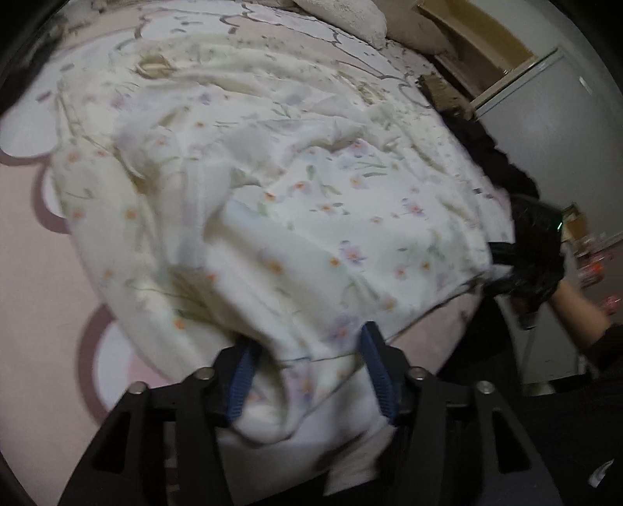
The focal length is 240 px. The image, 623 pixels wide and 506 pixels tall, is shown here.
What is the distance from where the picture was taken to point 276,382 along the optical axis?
10.6 centimetres

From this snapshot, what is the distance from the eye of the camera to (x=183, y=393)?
6.4 centimetres

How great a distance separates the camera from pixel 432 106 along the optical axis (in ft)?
1.623

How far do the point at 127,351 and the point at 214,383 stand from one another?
0.065 m

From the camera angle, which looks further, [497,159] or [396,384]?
[497,159]

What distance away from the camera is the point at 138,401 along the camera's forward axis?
2.16 inches

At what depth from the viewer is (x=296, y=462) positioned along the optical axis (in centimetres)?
11.0

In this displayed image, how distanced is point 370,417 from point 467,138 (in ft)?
2.139

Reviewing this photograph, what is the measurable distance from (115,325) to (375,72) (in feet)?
2.060

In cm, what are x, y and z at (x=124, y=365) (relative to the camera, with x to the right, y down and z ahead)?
(-9.5, 5.1, 8.8)

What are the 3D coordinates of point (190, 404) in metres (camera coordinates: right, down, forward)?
(-0.037, 0.043, 0.059)

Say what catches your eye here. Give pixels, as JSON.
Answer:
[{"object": "bare forearm", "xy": [579, 307]}, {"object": "pink rug", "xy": [23, 249]}, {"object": "white cabinet", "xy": [553, 127]}, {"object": "white floral garment", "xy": [295, 201]}]

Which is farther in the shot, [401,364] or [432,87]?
[432,87]

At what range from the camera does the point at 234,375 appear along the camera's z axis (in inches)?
3.02

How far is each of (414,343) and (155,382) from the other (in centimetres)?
20.3

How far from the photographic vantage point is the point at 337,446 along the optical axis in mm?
126

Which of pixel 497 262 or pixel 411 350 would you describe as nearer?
pixel 411 350

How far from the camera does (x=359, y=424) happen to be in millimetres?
136
